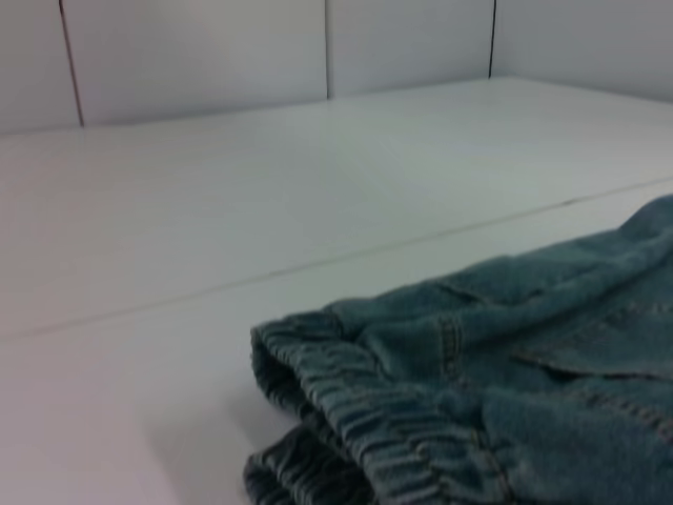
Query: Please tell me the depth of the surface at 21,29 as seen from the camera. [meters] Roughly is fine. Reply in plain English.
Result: The distance from the camera to the surface at 21,29 is 0.82 m.
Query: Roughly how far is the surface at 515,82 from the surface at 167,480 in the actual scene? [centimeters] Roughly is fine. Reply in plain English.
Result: The segment joining the surface at 515,82 and the surface at 167,480 has a length of 107 cm.
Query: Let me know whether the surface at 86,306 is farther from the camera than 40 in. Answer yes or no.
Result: No
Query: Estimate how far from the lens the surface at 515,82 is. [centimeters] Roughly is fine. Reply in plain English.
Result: Relative to the camera, the surface at 515,82 sits at a depth of 117 cm.
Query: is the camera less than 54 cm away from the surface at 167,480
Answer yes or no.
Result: Yes
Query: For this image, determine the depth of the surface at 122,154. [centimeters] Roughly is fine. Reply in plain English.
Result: In camera coordinates, the surface at 122,154 has a depth of 77 cm.
